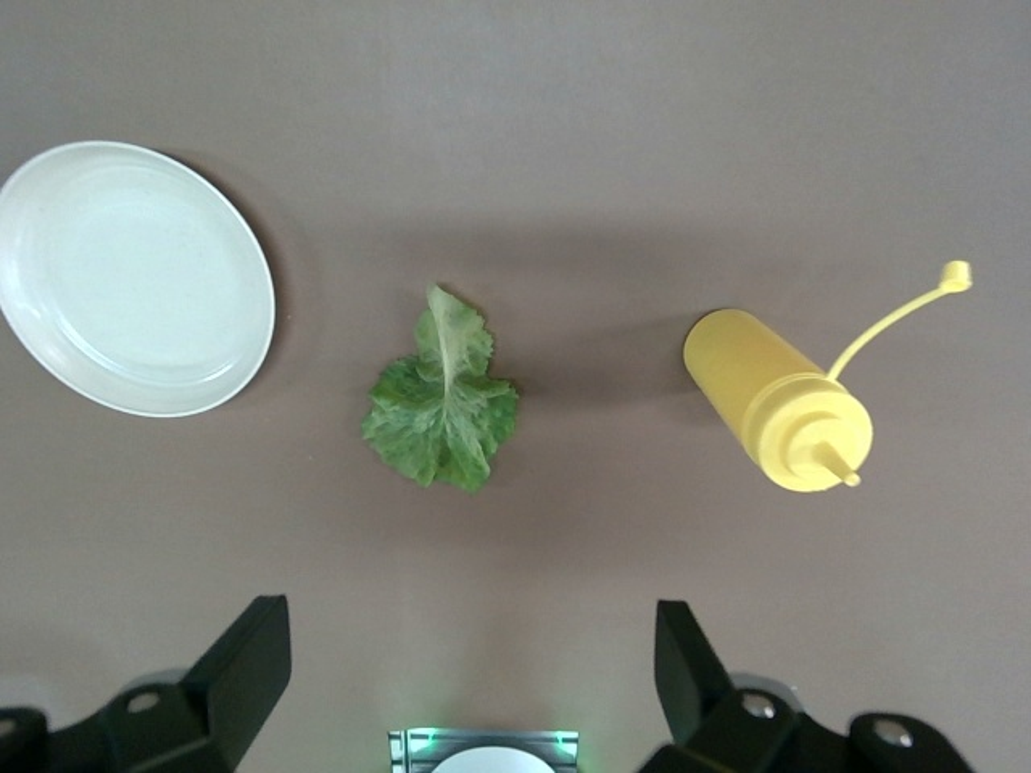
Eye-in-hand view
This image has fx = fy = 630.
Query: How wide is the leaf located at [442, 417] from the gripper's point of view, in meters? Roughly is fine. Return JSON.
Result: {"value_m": 0.11}
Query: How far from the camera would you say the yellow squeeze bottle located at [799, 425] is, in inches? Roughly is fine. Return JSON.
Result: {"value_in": 13}
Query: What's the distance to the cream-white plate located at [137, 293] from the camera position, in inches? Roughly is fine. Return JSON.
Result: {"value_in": 18}
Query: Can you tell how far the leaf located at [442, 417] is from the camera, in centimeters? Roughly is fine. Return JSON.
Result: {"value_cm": 48}
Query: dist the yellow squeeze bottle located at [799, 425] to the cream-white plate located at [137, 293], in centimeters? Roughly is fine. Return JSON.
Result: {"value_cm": 46}
